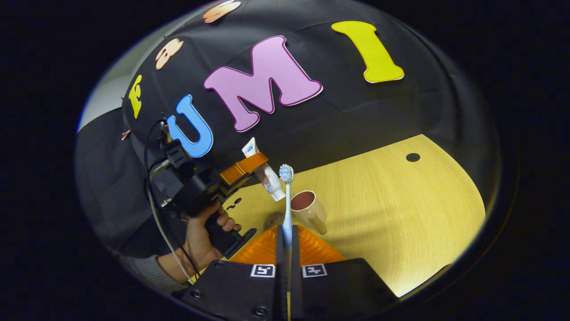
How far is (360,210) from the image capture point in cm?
31.9

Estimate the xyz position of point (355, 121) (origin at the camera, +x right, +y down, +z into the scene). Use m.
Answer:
(0.247, -0.169, 0.439)

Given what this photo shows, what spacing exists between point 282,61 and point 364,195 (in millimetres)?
521

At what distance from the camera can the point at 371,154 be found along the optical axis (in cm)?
49.4

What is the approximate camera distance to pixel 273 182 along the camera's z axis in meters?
0.277

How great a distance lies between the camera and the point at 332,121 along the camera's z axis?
456 millimetres

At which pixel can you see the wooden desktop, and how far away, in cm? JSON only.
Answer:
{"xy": [392, 200], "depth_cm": 27.8}

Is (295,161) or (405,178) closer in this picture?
(405,178)

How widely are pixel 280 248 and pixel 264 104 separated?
1.539 ft

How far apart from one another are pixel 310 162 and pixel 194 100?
0.588 m

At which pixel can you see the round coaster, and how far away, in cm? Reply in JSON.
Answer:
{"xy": [272, 220], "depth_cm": 47.0}

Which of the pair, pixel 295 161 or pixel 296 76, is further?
pixel 295 161

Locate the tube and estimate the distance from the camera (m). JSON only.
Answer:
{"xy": [267, 176], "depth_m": 0.281}

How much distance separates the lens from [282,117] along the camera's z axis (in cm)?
47.3

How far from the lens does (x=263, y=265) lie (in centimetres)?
6.4

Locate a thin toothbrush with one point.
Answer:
(287,196)

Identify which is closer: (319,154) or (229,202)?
(319,154)

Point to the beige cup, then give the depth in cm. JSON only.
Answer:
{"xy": [308, 210], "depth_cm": 31.3}

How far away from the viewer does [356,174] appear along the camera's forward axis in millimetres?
450

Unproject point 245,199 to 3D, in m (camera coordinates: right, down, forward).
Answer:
(-0.211, 0.212, 0.724)

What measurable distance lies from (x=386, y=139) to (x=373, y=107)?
6.46 inches

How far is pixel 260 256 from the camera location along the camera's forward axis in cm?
8.1
